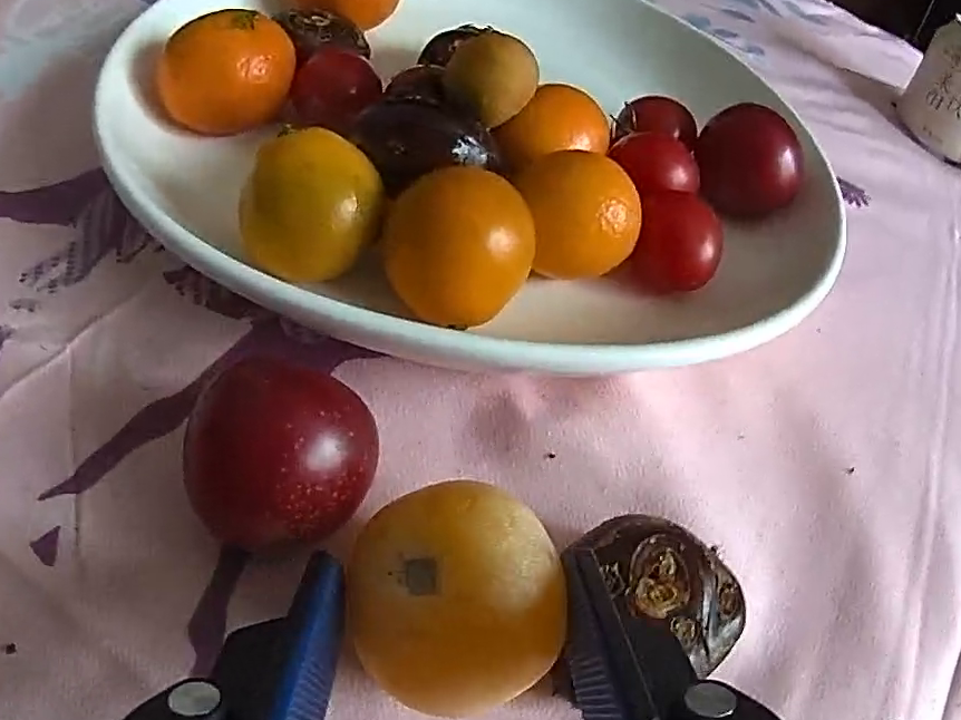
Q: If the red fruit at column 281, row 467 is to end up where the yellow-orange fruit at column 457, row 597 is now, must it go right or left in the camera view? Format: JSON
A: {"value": "right"}
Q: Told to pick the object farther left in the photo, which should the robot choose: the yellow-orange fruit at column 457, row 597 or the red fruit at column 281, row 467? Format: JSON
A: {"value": "the red fruit"}
